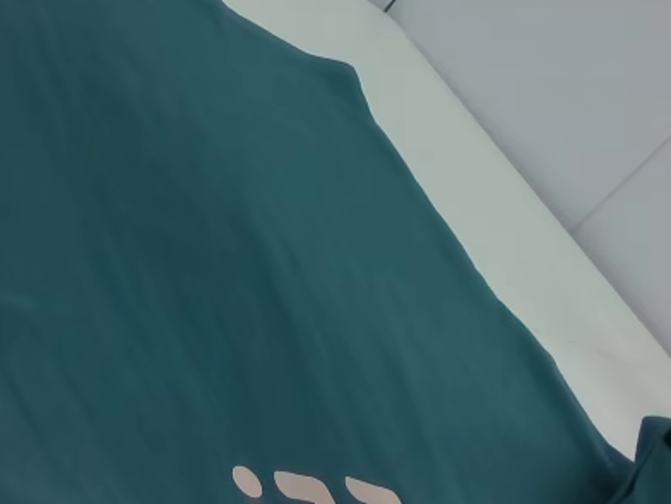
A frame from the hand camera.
Question: Give me the range from the camera to the spot at 428,2. Tell me briefly.
Answer: Close to 120.6 cm.

Question: Give the depth of the spot at 540,66 relative to the camera. Tell me briefly.
Answer: Somewhere near 109.5 cm.

Question: What's the range from the camera to the spot at 516,66? Tell me briefly.
Answer: 111.5 cm.

Question: How far back from the lens is the spot at 36,223? Tell me briefly.
Answer: 38.6 cm.

